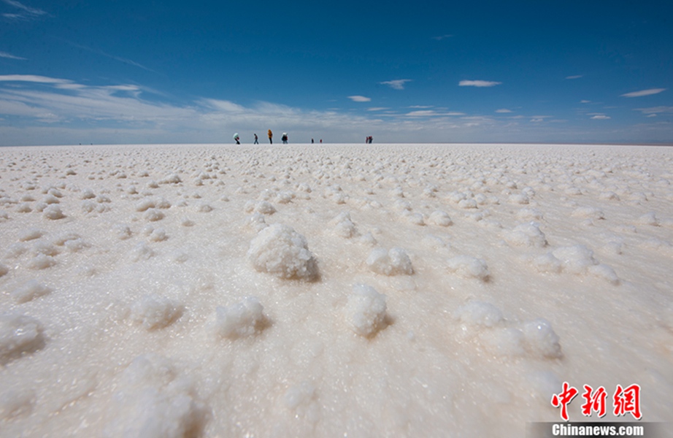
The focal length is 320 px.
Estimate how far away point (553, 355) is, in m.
0.316
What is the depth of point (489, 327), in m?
0.323
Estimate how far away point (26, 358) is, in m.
0.313
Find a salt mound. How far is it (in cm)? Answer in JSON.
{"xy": [282, 253], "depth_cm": 35.8}
